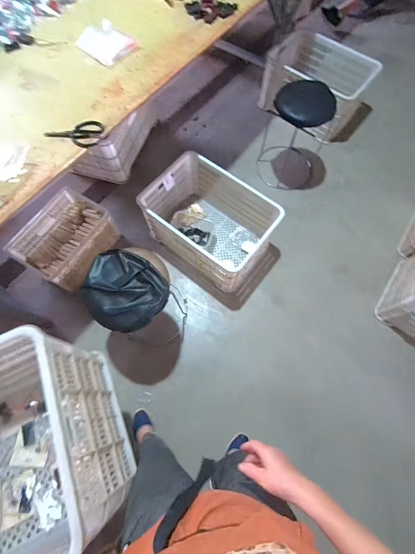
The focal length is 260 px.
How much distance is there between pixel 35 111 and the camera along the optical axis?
0.93 m

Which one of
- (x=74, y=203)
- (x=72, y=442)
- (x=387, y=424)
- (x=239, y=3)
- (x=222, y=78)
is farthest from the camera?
(x=222, y=78)

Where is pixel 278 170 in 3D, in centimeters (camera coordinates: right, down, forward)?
(46.9, -70.8, 174.2)

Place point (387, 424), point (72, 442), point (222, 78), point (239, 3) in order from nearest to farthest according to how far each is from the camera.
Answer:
point (72, 442) < point (239, 3) < point (387, 424) < point (222, 78)

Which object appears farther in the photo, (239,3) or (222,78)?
(222,78)

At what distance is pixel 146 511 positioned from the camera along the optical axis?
525 mm

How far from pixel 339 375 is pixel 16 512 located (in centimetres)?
136.1

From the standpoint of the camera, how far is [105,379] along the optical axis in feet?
2.59

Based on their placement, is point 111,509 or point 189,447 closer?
point 111,509

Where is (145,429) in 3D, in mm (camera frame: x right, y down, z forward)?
(-278, 683, 1178)

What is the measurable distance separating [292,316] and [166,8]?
5.035ft

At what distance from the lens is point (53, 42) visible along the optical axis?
1.04 m

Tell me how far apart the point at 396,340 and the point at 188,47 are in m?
1.66

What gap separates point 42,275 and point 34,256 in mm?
102

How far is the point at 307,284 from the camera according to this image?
4.822ft

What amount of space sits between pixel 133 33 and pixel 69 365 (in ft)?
4.16

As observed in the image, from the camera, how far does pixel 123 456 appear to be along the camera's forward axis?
2.275 ft

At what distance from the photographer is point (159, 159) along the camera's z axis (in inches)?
73.26

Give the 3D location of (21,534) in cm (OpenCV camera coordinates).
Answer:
(-46.5, 64.0, 65.4)

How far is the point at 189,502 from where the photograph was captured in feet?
1.47

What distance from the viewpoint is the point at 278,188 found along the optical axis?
1.68 meters

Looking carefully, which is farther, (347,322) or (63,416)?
(347,322)

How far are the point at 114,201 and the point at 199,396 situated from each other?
1.30 meters
